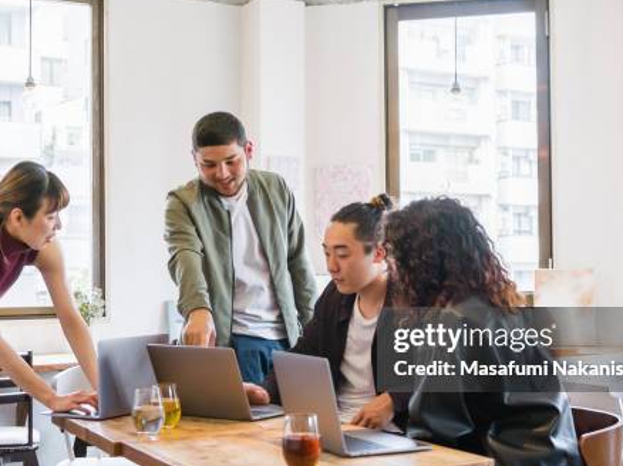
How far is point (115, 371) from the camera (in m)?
2.53
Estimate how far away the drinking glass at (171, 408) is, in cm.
232.0
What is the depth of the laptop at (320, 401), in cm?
203.9
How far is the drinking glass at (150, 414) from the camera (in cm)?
222.3
